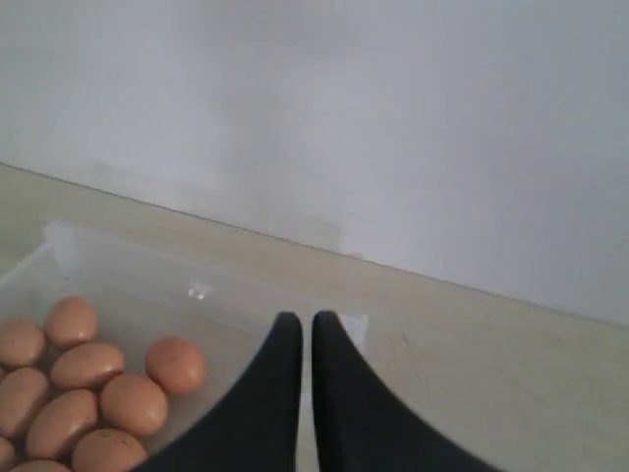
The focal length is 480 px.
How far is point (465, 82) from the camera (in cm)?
42.2
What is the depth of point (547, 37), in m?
0.381
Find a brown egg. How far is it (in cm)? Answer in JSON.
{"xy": [134, 403], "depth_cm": 37.7}
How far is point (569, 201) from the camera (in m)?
0.446
